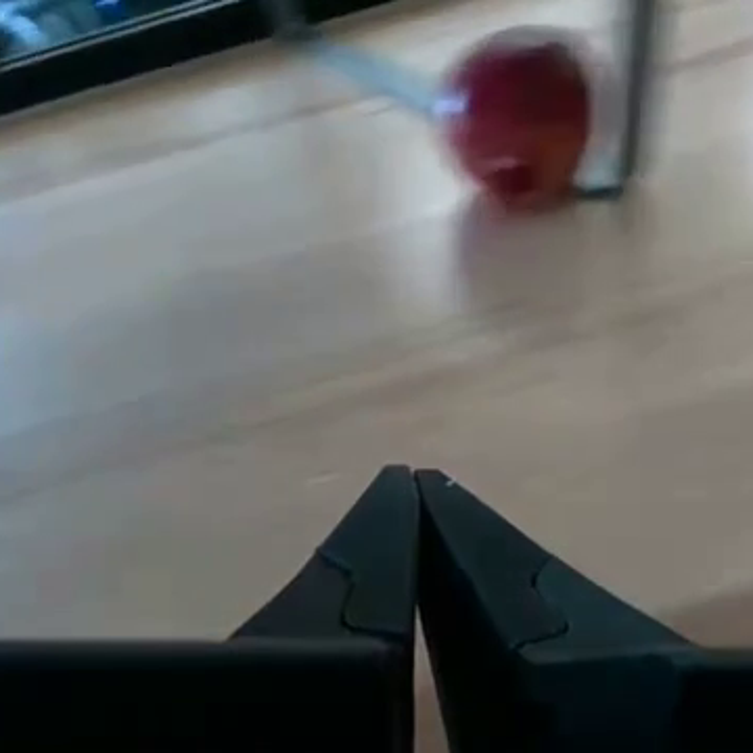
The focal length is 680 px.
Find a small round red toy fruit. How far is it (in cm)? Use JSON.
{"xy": [513, 105], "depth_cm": 18.8}
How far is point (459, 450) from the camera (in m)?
0.15
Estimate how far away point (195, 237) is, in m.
0.23
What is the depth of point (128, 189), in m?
0.26
